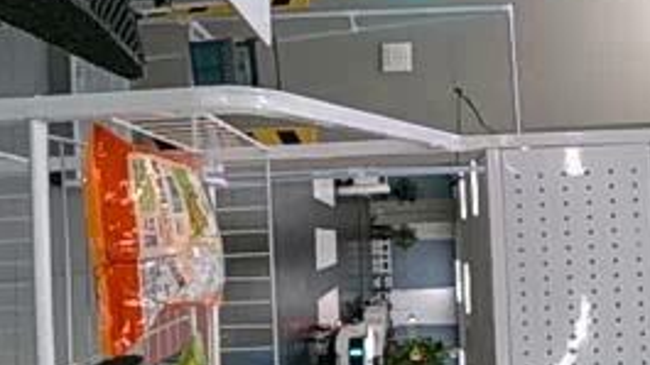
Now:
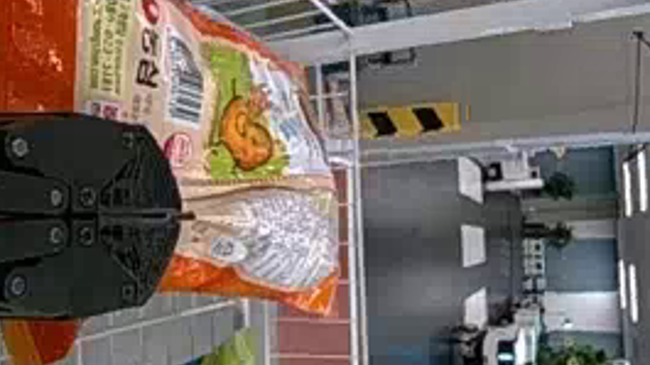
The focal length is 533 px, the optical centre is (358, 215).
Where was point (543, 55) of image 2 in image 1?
[388, 92]
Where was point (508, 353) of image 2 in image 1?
[358, 349]
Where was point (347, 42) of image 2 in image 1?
[264, 153]
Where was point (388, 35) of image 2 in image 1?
[291, 152]
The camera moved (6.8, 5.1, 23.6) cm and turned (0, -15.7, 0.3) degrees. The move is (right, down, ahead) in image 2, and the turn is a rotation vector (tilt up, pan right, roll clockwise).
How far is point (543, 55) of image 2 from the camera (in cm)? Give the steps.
In image 1: (388, 92)
Lens distortion: small
With the camera's turn undone = (388, 92) rotated by (0, 15.7, -0.3) degrees = (540, 85)
Shift in y = 85 − 55 = 30 px
Pixels from centre = 85 − 215 = -130 px
Depth = (focal length × move down − pixels from centre × move ahead) / shift = (533 × 5.1 − (-130) × 23.6) / 30 = (2718.3 − (-3068)) / 30 = 5786.3 / 30 = 192.9 cm
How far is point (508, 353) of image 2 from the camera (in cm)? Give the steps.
In image 1: (358, 349)
Lens distortion: small
With the camera's turn undone = (358, 349) rotated by (0, 15.7, -0.3) degrees = (509, 354)
Shift in x = 509 − 508 = 1 px, too small to triangulate
Depth ≈ 531.6 cm
